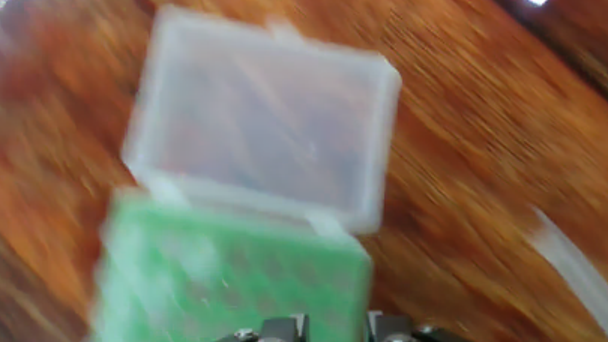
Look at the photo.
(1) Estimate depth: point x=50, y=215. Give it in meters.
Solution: About 0.479m.
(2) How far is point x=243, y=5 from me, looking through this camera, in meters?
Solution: Looks like 0.469m.
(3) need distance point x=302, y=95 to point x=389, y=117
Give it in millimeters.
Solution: Approximately 63mm.
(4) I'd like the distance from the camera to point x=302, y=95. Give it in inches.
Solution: Point x=302, y=95 sits about 18.2in away.
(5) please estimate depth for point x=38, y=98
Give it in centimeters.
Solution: It's 47.6cm away.
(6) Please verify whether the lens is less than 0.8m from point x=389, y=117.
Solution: yep
